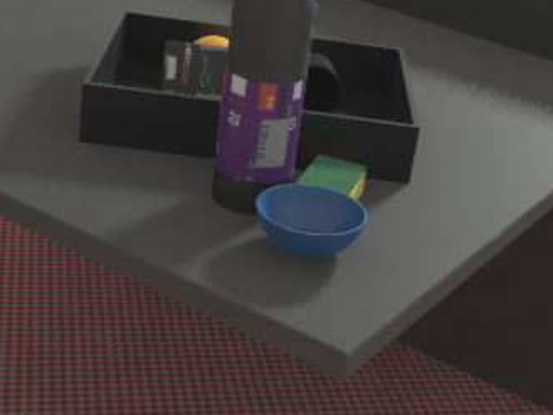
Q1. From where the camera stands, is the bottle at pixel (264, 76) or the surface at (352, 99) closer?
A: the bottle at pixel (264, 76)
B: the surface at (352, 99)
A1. A

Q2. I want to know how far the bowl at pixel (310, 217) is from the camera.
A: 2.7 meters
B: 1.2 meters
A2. B

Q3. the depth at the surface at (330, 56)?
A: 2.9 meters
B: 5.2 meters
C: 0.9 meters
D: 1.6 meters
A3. D

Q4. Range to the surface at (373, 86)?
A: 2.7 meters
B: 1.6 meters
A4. B

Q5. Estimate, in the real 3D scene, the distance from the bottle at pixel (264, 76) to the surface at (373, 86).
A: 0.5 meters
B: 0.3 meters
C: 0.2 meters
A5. A

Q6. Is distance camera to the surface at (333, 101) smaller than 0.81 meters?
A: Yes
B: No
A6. B

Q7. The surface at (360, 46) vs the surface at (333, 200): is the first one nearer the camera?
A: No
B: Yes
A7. A

